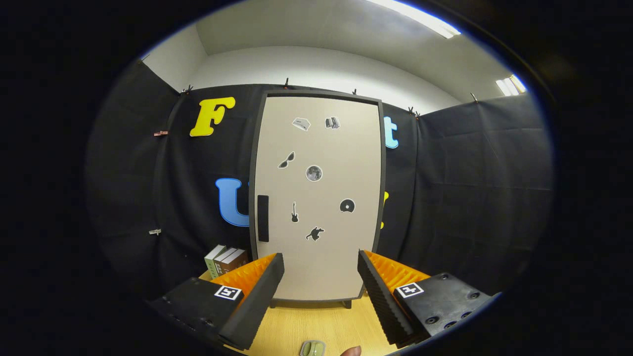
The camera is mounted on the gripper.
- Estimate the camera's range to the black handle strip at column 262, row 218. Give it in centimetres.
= 40.5
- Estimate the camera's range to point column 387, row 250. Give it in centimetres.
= 103.5
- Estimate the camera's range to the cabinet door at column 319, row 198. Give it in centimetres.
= 43.8
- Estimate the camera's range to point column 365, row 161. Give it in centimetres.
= 44.9
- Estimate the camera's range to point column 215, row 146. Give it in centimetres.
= 80.2
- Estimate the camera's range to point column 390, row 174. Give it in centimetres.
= 102.9
